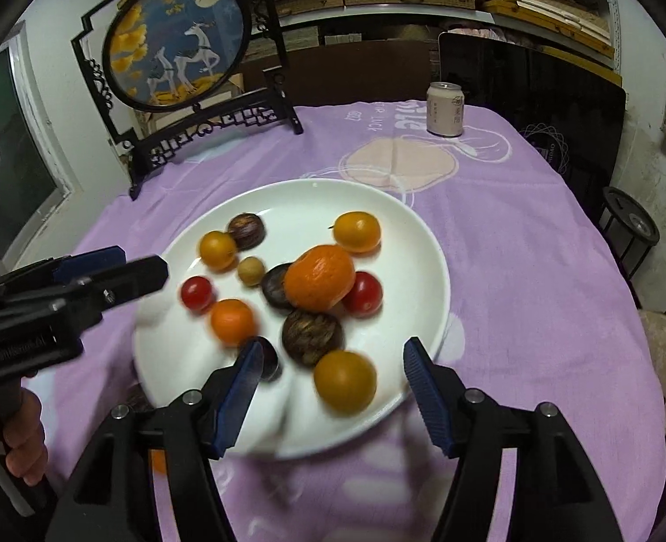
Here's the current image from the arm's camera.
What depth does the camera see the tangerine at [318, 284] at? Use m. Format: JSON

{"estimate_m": 0.155}

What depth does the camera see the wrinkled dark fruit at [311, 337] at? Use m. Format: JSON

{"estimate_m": 0.161}

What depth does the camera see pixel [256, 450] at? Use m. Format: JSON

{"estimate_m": 0.118}

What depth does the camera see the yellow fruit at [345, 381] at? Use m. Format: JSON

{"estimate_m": 0.132}

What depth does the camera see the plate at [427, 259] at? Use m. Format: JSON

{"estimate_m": 0.193}

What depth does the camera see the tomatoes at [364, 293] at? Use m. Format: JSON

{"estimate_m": 0.177}

